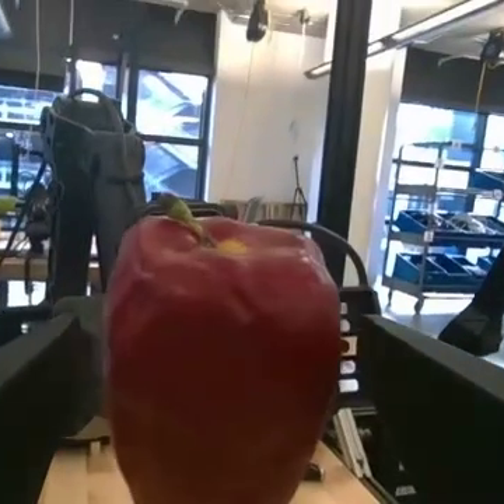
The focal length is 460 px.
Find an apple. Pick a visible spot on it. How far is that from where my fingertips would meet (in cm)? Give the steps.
Where the fingertips would meet: pixel (228, 335), depth ≈ 11.0 cm
Apple: pixel (223, 350), depth ≈ 8.9 cm
Forward = object depth − fingertip depth = 8.9 − 11.0 = -2.1 cm
Right of the fingertips ≈ -0.3 cm
Down from the fingertips ≈ -0.1 cm
Distance = √(forward² + right² + down²) = √((-2.1)² + (-0.3)² + (-0.1)²) = 2.1 cm
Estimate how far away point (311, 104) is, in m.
4.299
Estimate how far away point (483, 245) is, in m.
4.136
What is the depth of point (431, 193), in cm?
434.3
